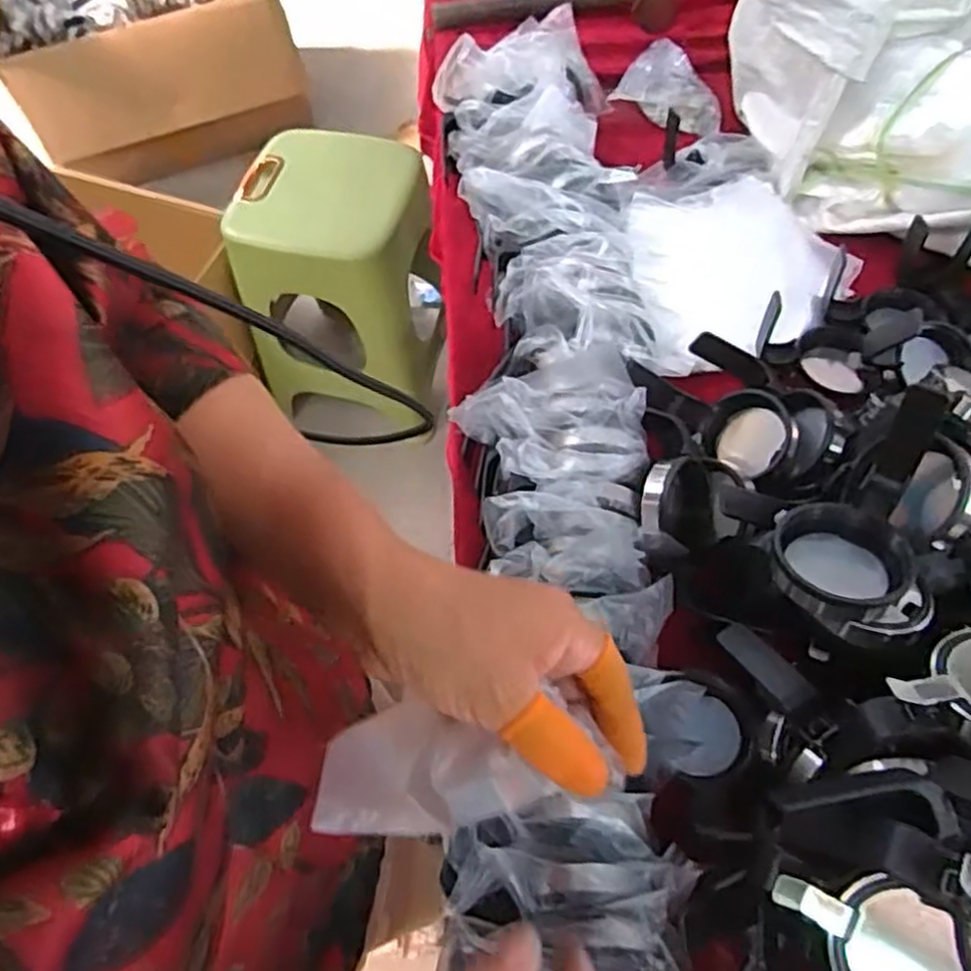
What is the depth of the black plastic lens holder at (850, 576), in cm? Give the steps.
Edge pixels: (781, 513), (922, 632)
Real span ≈ 10.2 cm
Apparent span = √((922 − 781)² + (632 − 513)²) = 185 px
Focal length ≈ 730 px
Depth = focal length × real span / apparent span = 730 × 10.2 / 185 = 40.2 cm
